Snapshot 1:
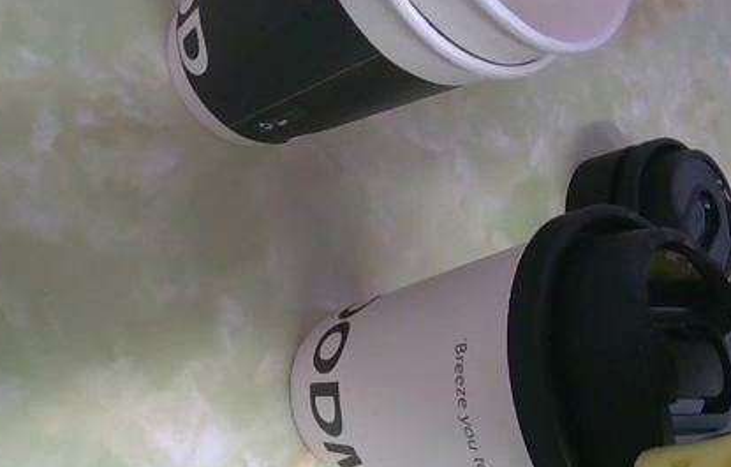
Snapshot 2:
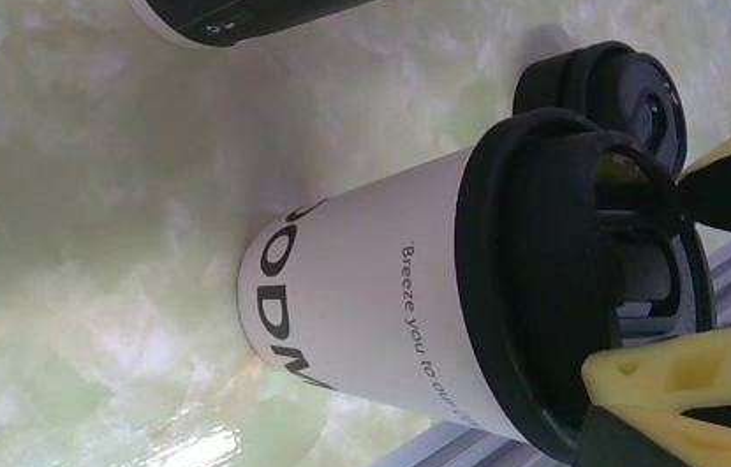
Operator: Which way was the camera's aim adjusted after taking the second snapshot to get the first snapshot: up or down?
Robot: up
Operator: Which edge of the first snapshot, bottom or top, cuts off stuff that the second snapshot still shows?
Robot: bottom
